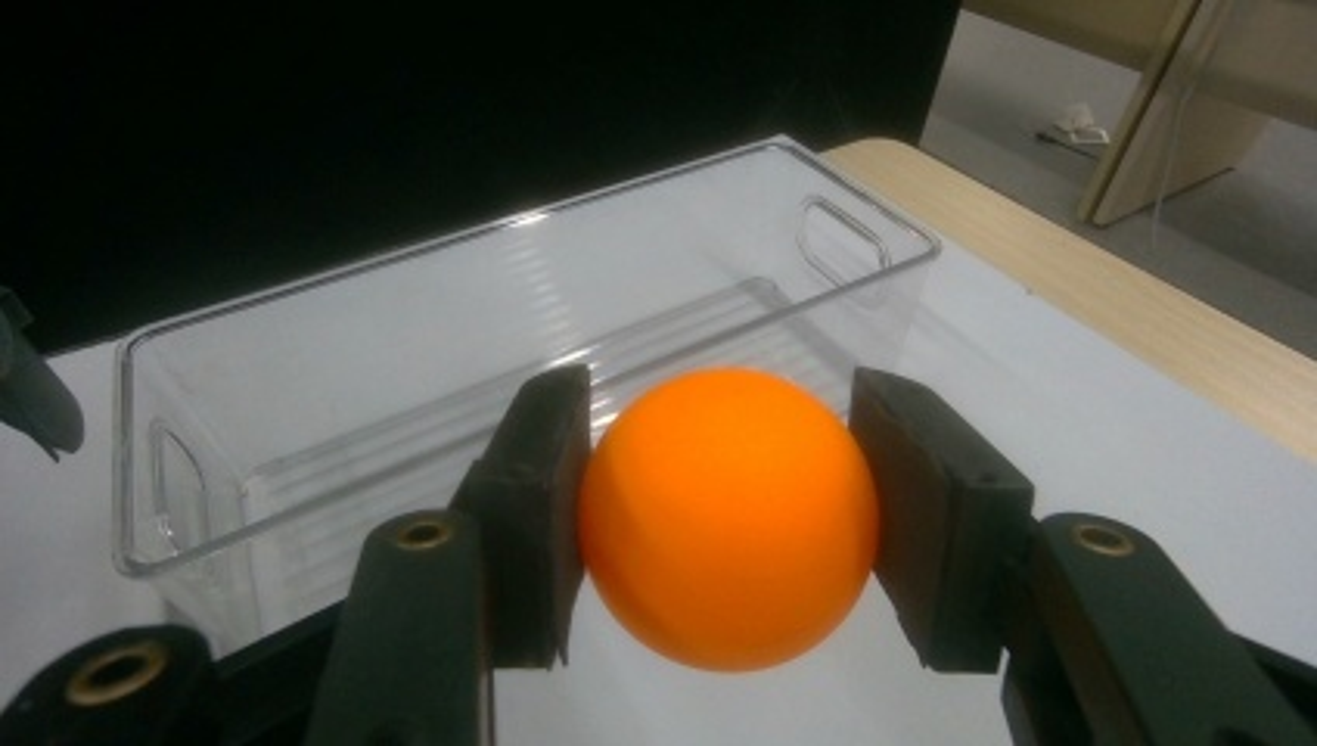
To grasp the orange ball, the gripper must open about 3.6 cm.
In camera coordinates, the orange ball has a depth of 7.4 cm.
